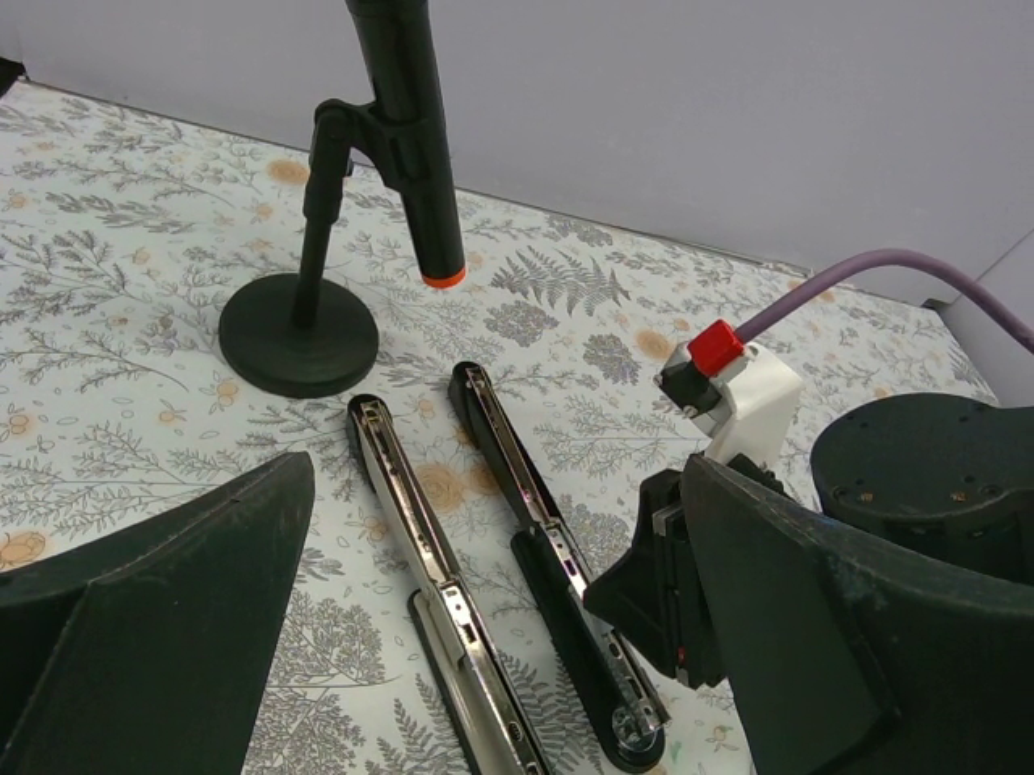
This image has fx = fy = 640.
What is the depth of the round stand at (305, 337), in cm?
44.8
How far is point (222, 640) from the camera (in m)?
0.102
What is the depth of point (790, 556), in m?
0.095
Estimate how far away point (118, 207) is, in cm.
50.1
